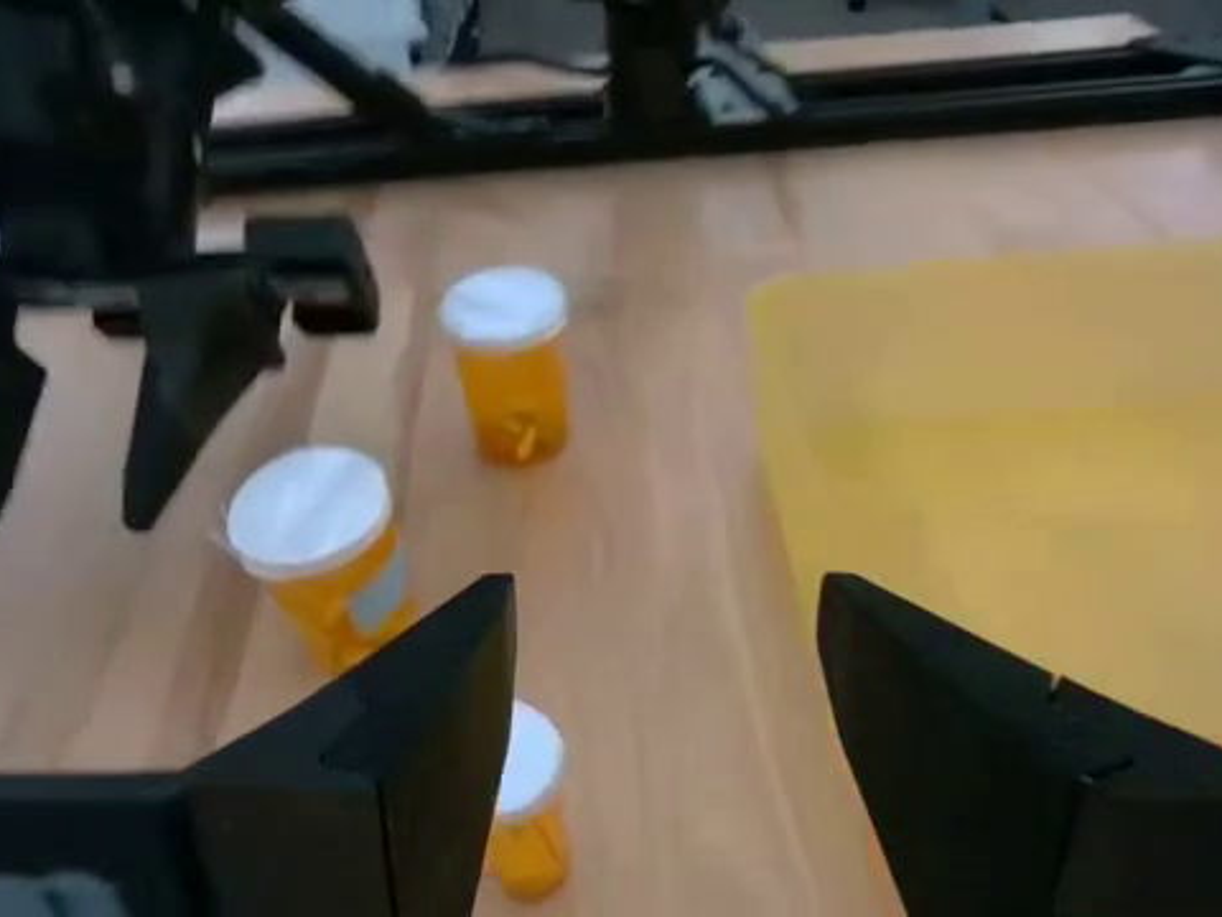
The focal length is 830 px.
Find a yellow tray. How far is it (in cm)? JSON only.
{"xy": [1078, 434], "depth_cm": 32.1}
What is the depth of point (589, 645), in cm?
27.0
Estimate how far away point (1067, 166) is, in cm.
47.2
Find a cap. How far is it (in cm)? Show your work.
Position in the image: (309, 513)
Endpoints: (228, 538), (385, 485)
Apparent size = √((385 − 228)² + (538 − 485)²) = 166 px
Real size ≈ 4.5 cm
Distance = focal length × real size / apparent size = 830 × 4.5 / 166 = 22.5 cm
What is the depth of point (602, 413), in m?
0.349
